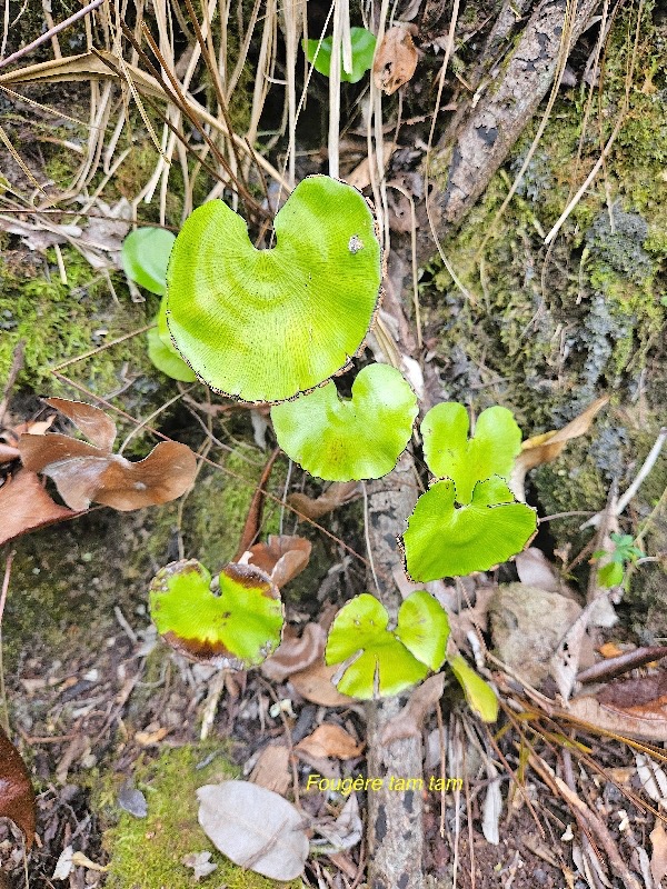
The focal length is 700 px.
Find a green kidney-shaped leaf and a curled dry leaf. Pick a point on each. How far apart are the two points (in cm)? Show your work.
Green kidney-shaped leaf: at (276, 293), depth ≈ 18.4 cm
Curled dry leaf: at (106, 466), depth ≈ 20.8 cm
Offset across the image ≈ 7.0 cm
Depth offset = 20.8 - 18.4 = 2.4 cm
Straight-line distance = √(offset across the image² + depth offset²) = √(7.0² + 2.4²) = 7.4 cm
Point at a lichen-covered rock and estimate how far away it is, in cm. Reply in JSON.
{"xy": [529, 627], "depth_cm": 23.6}
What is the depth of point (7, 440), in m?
0.21
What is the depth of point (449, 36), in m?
0.23
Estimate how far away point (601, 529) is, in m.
0.24
